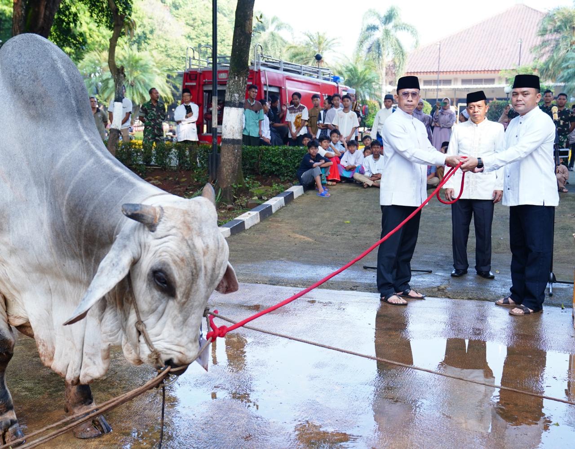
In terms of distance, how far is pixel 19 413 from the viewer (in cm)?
349

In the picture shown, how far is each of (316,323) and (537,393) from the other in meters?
1.77

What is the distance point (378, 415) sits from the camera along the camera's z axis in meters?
3.49

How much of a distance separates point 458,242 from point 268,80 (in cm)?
897

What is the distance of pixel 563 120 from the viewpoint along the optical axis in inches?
523

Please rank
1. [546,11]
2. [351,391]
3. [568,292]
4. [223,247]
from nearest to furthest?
[223,247]
[351,391]
[568,292]
[546,11]

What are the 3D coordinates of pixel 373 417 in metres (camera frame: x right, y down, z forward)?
(0.46, 1.02, 3.46)

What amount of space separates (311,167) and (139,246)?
9.19 metres

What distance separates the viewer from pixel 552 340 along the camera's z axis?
4.80 meters

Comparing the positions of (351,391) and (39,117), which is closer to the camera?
(39,117)

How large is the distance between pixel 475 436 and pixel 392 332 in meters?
1.71

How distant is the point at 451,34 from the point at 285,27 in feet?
47.0

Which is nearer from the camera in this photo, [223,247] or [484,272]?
[223,247]

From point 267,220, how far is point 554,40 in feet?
132

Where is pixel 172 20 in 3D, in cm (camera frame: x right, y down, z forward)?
(-1041, -1846, 5934)

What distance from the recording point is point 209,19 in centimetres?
6475

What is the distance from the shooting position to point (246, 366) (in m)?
4.16

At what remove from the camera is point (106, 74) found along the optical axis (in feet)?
140

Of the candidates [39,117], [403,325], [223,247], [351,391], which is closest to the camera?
[223,247]

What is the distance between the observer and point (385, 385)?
3.93 m

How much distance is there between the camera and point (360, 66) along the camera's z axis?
45219mm

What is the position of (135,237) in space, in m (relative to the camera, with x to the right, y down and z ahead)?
(-0.58, 0.05, 2.53)

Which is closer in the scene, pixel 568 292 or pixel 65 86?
pixel 65 86
